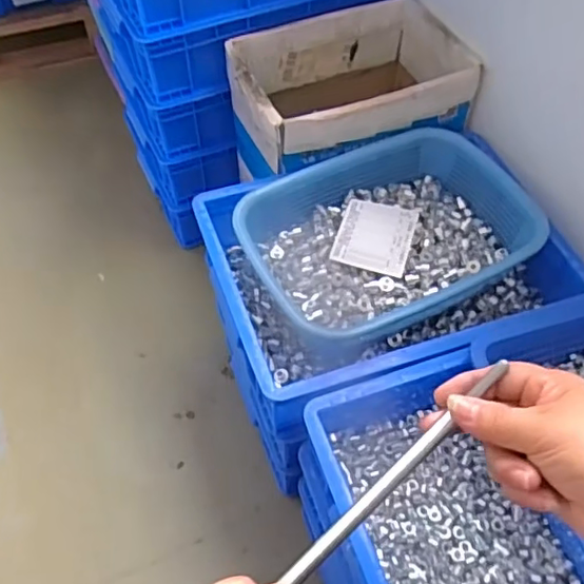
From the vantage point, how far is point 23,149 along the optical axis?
126.7 cm

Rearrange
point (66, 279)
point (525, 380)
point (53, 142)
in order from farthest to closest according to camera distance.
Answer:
point (53, 142), point (66, 279), point (525, 380)

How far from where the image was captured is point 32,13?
4.566 ft

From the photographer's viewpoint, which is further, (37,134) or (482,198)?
(37,134)

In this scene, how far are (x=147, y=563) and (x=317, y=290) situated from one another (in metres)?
0.44

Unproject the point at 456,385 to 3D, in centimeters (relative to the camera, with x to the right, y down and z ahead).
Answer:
(10.5, 5.9, 39.2)

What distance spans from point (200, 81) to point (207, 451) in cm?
54.4

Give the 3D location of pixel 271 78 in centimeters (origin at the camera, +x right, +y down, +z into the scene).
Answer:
(-3.0, -31.5, 91.7)

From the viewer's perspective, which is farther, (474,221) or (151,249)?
(151,249)

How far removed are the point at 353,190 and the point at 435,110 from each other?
152mm

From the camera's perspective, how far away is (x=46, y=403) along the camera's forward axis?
0.96m

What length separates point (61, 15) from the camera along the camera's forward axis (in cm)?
142.3

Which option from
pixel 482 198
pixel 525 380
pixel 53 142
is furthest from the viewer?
pixel 53 142

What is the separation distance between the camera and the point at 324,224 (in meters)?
0.80

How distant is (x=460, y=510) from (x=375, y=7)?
700 millimetres

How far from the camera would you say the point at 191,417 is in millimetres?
944

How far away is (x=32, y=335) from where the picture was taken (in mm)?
1030

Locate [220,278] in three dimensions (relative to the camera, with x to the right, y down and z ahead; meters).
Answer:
(-0.083, -0.015, 0.717)

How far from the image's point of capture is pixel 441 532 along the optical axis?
0.63 metres

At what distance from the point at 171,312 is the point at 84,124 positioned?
53.8 cm

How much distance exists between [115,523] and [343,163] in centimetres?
58.2

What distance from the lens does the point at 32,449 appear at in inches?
35.89

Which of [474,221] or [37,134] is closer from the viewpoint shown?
[474,221]
